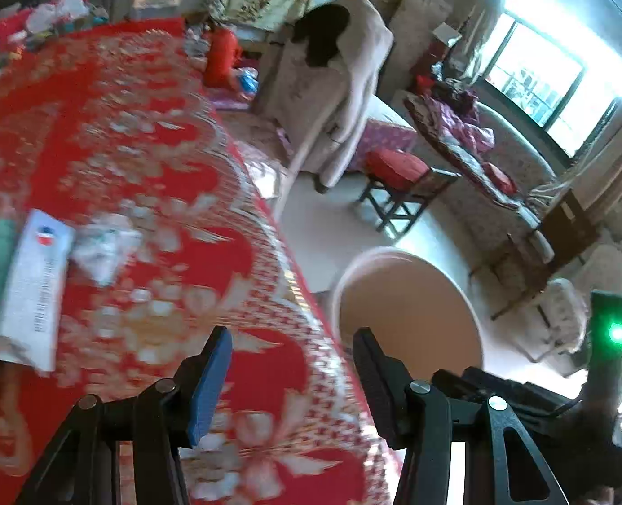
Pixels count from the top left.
**Estimate the distance from the camera to the cream bucket at column 408, row 316.
a) 0.85 m
b) 0.47 m**
b

**What distance separates the cream bucket at column 408, row 316 from the crumpled white wrapper at column 105, row 248?
a) 0.23 m
b) 0.46 m**
b

**Which is closest to the camera between the crumpled white wrapper at column 105, row 248 and the worktop at column 125, row 123?
a) the worktop
b) the crumpled white wrapper**
b

**The surface at column 57, row 237 — depth?
a) 0.05 m
b) 0.15 m
c) 0.09 m**
b

**Give the depth of the surface at column 262, row 392 relative to the camera.
a) 0.29 m
b) 0.10 m
c) 0.17 m**
c

**Given the surface at column 403, row 108 and the surface at column 89, row 78, return the one farther from the camera.
a) the surface at column 89, row 78
b) the surface at column 403, row 108**
b

